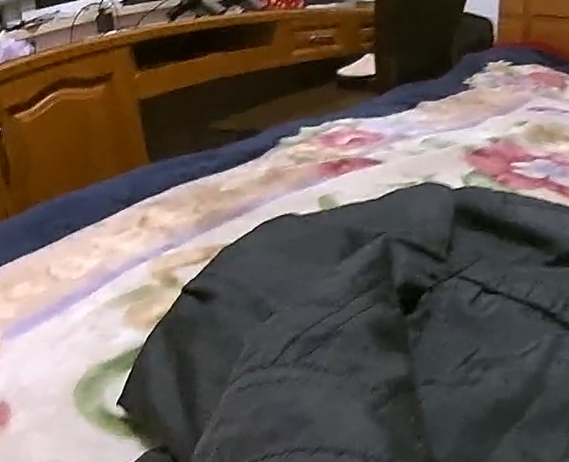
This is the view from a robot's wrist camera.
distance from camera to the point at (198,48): 137cm
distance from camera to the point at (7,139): 97cm
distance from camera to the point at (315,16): 159cm
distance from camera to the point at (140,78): 119cm
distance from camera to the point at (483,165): 60cm
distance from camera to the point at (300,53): 158cm
